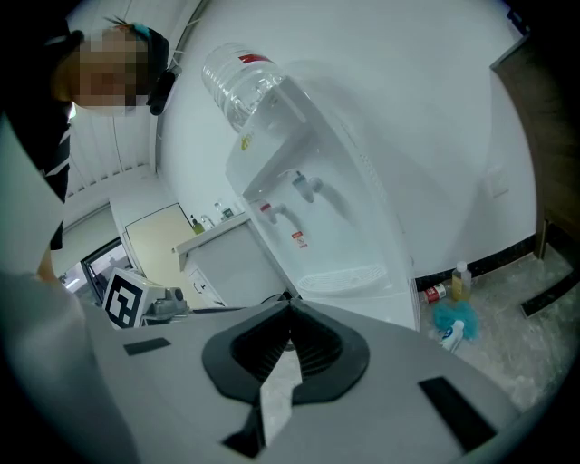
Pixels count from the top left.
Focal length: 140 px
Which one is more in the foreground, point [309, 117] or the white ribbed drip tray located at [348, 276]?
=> Point [309, 117] sits closer.
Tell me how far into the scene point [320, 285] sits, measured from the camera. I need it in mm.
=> 307 mm, roughly.
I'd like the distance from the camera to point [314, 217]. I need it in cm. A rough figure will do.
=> That's 29 cm.
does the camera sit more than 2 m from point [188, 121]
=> No
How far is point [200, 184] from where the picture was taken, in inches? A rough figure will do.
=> It's about 41 in away.
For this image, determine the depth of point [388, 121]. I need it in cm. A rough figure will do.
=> I'd say 30 cm.
